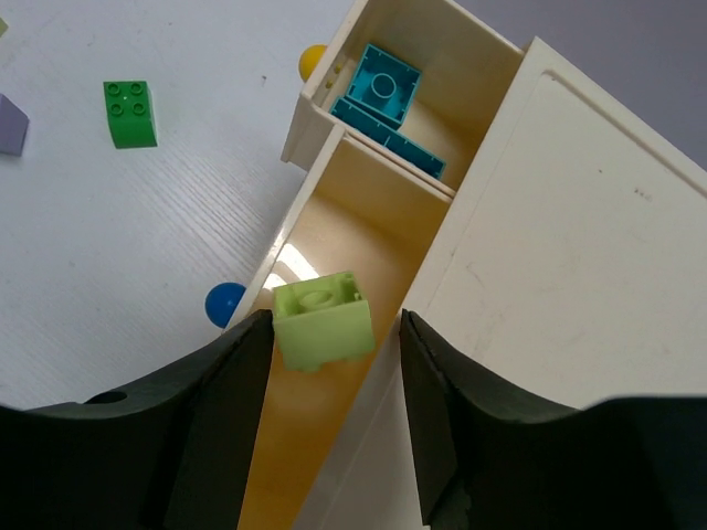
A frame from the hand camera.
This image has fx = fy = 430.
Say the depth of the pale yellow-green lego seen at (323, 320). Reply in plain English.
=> Along the camera's viewing axis, the pale yellow-green lego seen at (323, 320) is 13.7cm out.
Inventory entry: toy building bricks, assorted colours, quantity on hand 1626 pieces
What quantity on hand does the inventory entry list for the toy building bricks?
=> The entry lists 1626 pieces on hand.
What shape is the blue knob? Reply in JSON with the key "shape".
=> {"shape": "round"}
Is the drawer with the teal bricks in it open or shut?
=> The drawer with the teal bricks is open.
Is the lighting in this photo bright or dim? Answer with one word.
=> Dim
